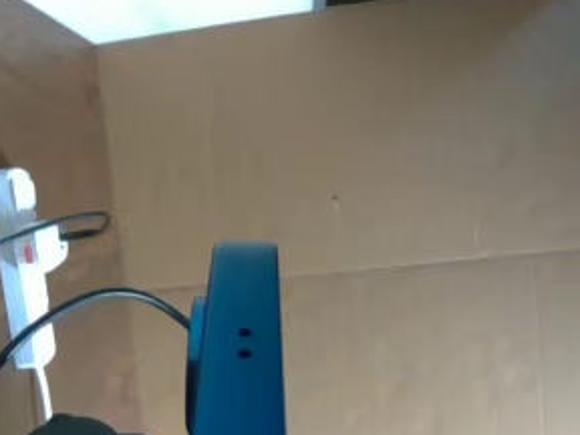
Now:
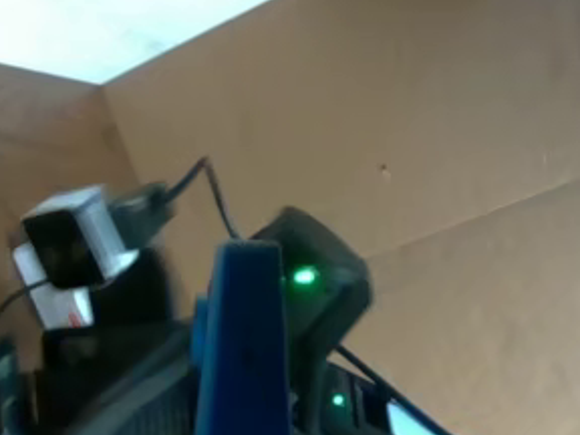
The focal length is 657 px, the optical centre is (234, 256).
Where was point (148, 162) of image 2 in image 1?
[120, 130]
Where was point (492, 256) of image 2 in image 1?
[408, 304]
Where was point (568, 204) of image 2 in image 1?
[485, 276]
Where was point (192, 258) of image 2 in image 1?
[137, 232]
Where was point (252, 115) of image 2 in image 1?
[231, 117]
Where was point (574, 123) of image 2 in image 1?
[509, 208]
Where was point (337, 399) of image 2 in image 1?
moved
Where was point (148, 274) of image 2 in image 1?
moved
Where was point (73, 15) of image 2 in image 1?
out of view
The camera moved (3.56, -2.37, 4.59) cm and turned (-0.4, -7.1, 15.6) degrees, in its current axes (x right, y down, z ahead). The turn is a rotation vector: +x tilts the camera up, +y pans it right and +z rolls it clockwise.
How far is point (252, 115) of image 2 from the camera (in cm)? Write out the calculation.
Same point in image 1: (231, 117)
Lens distortion: small
Without the rotation = (231, 117) rotated by (0.4, 7.1, -15.6) degrees = (274, 107)
Disparity in x = 274 − 252 = 22 px
Pixels from centre = 274 − 234 = 40 px
Depth = (focal length × move right − pixels from centre × move ahead) ÷ disparity = (657 × 3.56 − 40 × 4.59) ÷ 22 = (2338.92 − 183.6) ÷ 22 = 2155.32 ÷ 22 = 98.0 cm
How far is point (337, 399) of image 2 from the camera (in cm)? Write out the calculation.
Same point in image 1: it moved, so can't triangulate
Depth by eye ≈ 38.5 cm
